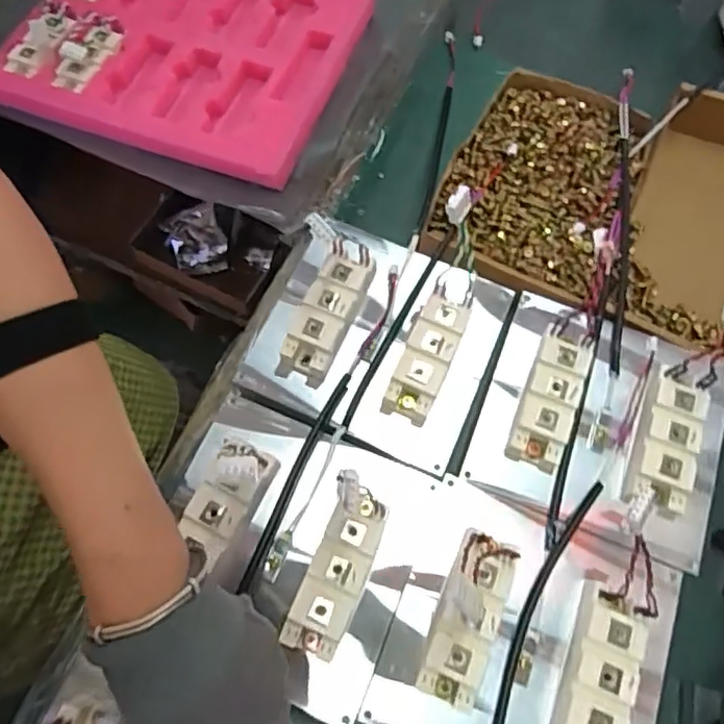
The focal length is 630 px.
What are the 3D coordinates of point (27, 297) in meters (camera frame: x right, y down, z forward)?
(-0.147, -0.030, 0.282)

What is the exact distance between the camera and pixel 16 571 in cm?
53.2

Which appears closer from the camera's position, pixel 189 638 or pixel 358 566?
pixel 189 638

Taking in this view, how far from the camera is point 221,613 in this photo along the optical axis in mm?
330

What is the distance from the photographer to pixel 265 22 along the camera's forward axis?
1.957 ft

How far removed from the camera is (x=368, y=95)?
0.600 meters

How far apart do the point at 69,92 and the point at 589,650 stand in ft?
2.043

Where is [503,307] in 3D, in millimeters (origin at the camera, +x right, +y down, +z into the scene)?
(107, -42, 469)

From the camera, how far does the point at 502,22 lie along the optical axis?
2.025 ft

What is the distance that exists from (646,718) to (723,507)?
0.154m

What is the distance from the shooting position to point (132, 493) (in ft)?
1.010

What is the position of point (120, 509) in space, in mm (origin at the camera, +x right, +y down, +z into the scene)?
(-110, 66, 303)

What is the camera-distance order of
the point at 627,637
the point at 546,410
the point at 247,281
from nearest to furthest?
the point at 627,637, the point at 546,410, the point at 247,281

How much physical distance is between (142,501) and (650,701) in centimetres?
32.4

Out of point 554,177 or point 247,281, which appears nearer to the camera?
point 554,177

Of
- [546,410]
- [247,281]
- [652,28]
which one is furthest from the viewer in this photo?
[247,281]

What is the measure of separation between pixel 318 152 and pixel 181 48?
0.564 feet

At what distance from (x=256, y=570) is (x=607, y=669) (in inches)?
8.21

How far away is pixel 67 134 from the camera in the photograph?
1.947 feet

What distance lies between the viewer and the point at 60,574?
1.937ft

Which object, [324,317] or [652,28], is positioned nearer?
[324,317]

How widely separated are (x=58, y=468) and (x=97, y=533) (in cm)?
3.4

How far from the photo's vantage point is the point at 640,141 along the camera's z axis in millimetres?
513
